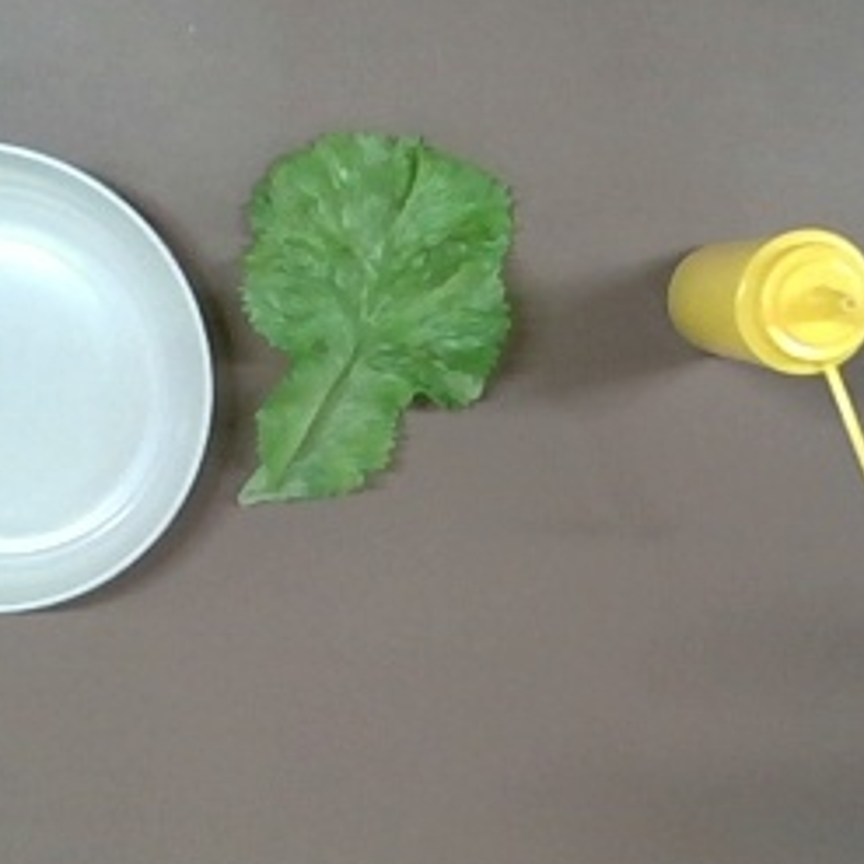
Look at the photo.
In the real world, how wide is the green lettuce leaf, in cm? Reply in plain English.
The green lettuce leaf measures 10.8 centimeters across.
